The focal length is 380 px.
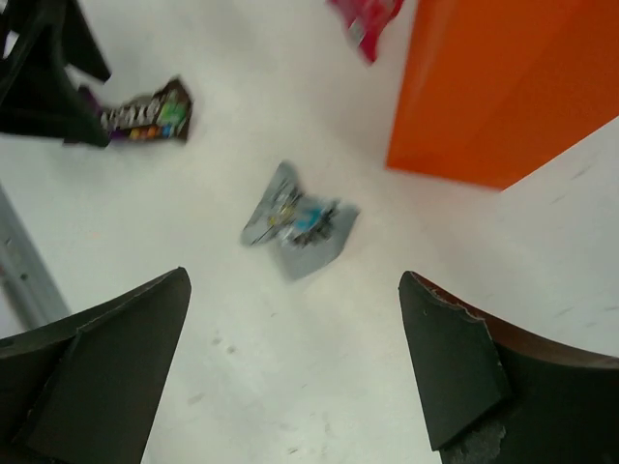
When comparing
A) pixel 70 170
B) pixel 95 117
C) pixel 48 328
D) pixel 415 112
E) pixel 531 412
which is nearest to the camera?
pixel 531 412

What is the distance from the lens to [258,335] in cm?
33.9

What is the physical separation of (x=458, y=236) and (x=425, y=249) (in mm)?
34

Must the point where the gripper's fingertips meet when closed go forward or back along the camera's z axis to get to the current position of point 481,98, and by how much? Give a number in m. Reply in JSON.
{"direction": "forward", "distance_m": 0.074}

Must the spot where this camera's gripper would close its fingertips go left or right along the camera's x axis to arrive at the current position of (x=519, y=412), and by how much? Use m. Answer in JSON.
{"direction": "right", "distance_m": 0.043}

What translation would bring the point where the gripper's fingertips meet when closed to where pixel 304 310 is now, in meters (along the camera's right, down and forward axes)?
(0.001, 0.049, 0.192)

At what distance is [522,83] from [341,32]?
0.784ft

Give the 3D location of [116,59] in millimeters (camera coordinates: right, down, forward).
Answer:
(-202, -186, 391)

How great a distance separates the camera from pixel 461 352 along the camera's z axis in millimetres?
91

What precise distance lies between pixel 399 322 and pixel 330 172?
0.500ft

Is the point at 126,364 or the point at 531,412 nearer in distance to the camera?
the point at 531,412

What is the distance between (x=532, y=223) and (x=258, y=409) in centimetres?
29.9

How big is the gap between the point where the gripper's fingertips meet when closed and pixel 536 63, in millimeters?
163

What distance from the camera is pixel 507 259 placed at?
0.343 m

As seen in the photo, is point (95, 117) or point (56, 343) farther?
point (95, 117)

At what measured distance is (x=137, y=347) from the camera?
10.6cm

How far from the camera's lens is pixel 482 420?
3.16 inches

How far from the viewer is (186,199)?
36.3cm

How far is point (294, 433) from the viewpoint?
0.324m

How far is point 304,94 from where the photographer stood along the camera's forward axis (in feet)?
1.237

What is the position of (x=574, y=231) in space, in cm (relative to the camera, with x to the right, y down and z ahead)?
(24.4, -0.6, 34.5)

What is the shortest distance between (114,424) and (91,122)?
0.821ft

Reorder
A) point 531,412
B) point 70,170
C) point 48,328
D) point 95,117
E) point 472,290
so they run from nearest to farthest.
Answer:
point 531,412, point 48,328, point 95,117, point 472,290, point 70,170

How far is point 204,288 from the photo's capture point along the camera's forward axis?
0.348 m

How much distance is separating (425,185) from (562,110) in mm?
146

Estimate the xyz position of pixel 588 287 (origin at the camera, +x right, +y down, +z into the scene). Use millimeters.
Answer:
(250, 45, 336)

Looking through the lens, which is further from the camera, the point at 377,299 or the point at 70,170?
the point at 70,170
